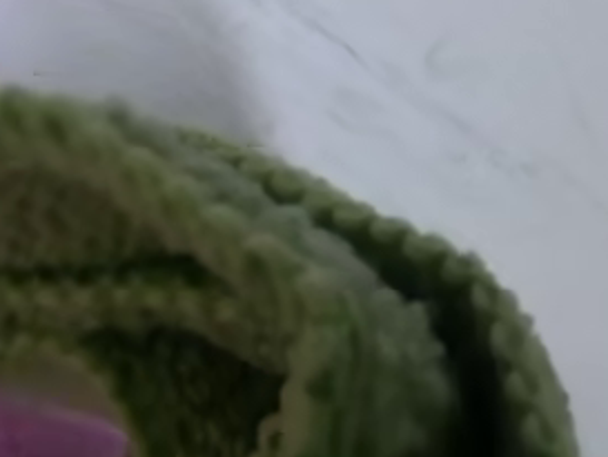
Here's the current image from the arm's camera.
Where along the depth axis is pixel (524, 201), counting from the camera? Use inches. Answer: 12.9 inches.
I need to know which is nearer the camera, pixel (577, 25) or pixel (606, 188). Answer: Pixel (577, 25).
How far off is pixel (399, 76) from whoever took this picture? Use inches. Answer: 11.9 inches.
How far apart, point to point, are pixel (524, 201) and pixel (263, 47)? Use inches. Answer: 5.3 inches.
